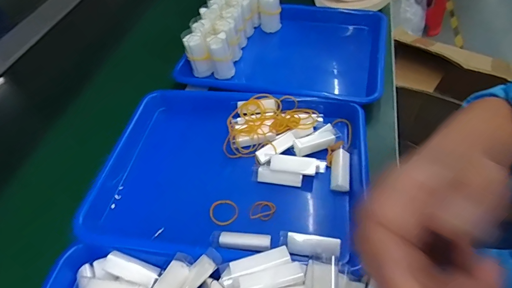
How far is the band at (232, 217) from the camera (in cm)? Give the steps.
Edge pixels: (209, 212), (238, 212)
Actual size ≈ 3.6 cm
Size in the image = 238 - 209 = 29 px
Focal length ≈ 310 px
Distance = focal length * actual size / size in the image = 310 * 3.6 / 29 = 38.5 cm
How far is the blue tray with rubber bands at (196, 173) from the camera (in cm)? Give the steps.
Edge pixels: (104, 166), (367, 186)
Actual size ≈ 35.2 cm
Size in the image = sqrt((367 - 104)^2 + (186 - 166)^2) = 264 px
Distance = focal length * actual size / size in the image = 310 * 35.2 / 264 = 41.3 cm
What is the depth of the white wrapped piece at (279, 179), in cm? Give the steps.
Edge pixels: (253, 171), (313, 183)
Actual size ≈ 7.6 cm
Size in the image = sqrt((313 - 253)^2 + (183 - 171)^2) = 61 px
Distance = focal length * actual size / size in the image = 310 * 7.6 / 61 = 38.6 cm
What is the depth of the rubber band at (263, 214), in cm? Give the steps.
Edge pixels: (249, 211), (275, 211)
Actual size ≈ 3.1 cm
Size in the image = 275 - 249 = 26 px
Distance = focal length * actual size / size in the image = 310 * 3.1 / 26 = 37.0 cm
